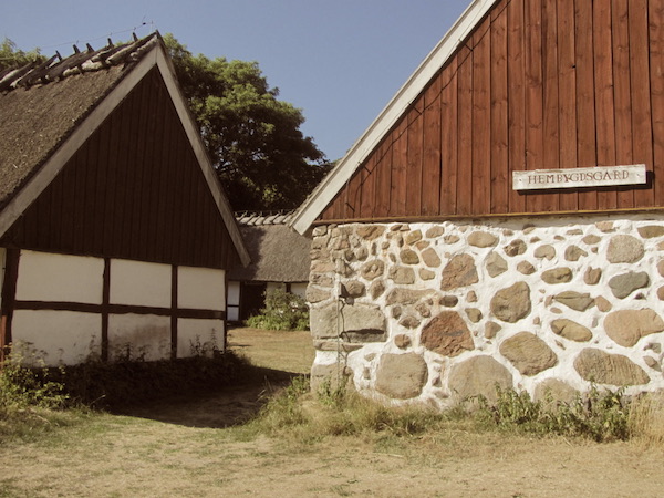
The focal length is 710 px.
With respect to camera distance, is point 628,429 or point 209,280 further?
point 209,280

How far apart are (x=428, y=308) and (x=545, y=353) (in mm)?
1271

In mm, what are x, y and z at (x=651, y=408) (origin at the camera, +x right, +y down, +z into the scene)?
(2891, 1448, 6457)

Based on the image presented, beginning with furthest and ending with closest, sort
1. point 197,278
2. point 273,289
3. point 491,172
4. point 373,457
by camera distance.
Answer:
point 273,289, point 197,278, point 491,172, point 373,457

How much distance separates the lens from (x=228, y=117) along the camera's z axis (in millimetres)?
35969

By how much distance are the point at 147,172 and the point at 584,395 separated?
7.64 m

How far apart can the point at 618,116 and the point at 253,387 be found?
7.37 metres

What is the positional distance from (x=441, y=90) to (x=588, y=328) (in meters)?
3.00

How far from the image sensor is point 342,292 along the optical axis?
26.3 feet

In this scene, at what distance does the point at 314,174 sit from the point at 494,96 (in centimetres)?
3047

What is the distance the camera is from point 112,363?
10.7m

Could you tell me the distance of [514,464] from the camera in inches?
229

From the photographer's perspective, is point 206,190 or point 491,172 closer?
point 491,172

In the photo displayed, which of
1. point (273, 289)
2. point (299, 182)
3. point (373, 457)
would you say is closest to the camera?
point (373, 457)

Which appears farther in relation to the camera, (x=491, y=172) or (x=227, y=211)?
(x=227, y=211)

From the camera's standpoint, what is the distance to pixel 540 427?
6.68 meters

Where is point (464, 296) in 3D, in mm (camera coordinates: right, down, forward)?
(1385, 493, 7469)

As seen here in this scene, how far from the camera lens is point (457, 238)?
25.0ft

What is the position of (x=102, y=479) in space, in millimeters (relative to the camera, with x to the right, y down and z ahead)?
(-1896, 1905, 5887)

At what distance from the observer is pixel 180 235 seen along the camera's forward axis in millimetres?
12039

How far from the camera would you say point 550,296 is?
7.11 metres

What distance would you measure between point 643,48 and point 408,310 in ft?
11.7

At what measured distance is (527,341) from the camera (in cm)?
716
